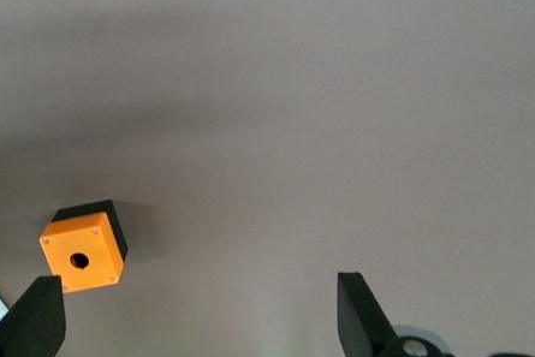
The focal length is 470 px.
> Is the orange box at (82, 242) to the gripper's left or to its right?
Left
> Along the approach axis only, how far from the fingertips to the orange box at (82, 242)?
34.6 centimeters
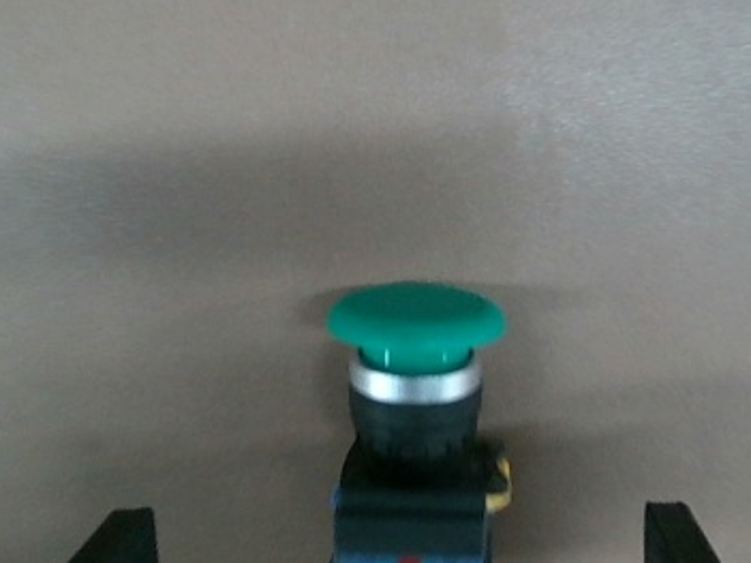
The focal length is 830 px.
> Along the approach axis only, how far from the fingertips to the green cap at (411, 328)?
2.2 centimeters
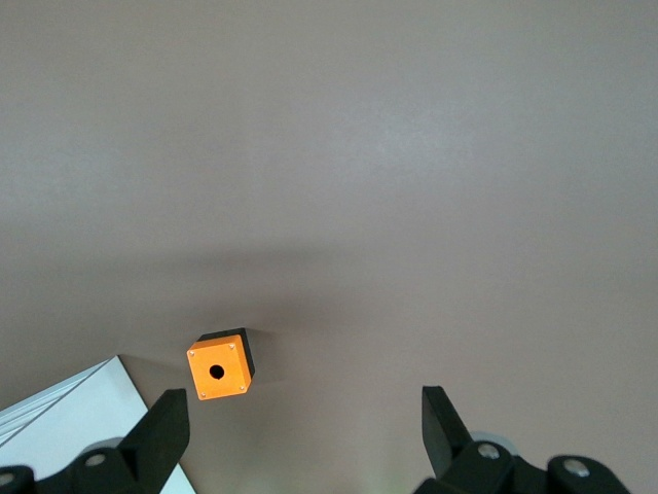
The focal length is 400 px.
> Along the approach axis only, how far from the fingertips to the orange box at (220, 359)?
38.5 centimeters
